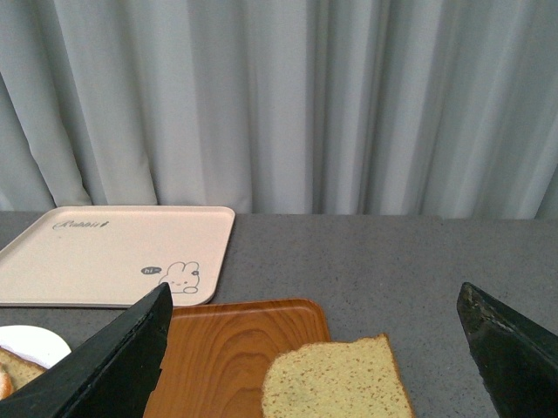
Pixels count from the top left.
Relative to the gripper's fingertips, what are the x, y and z of the bread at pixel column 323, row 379? Camera axes x right, y down, z forward; units centimeters. [3.7, 14.8, 25.5]
